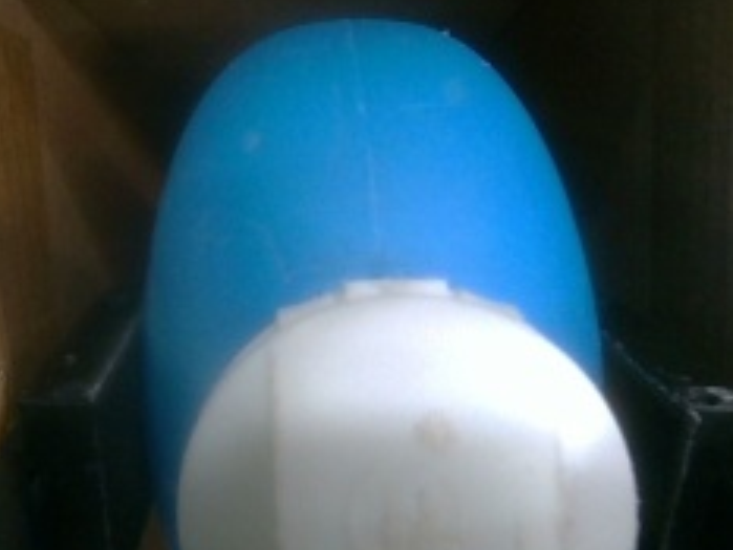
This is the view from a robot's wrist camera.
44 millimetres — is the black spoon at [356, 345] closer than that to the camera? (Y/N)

Not in view.

